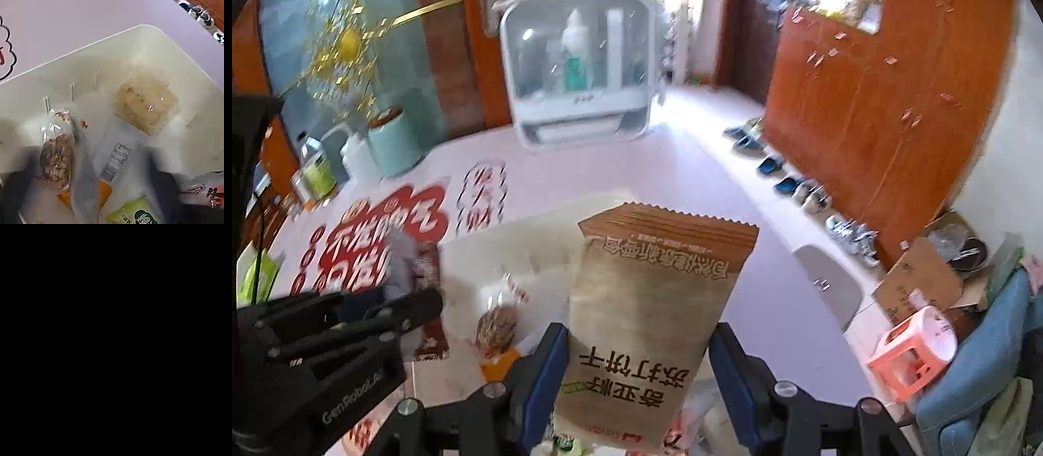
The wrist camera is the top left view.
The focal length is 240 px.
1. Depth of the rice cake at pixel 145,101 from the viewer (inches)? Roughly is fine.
Roughly 11 inches from the viewpoint.
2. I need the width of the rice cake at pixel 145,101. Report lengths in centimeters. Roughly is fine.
My estimate is 8 centimeters.
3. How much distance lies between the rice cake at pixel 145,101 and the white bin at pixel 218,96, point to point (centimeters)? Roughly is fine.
That's roughly 9 centimeters.
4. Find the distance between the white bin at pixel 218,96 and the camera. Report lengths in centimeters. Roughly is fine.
I'd say 24 centimeters.
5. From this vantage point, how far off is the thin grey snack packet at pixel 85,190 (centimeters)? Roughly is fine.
About 23 centimeters.
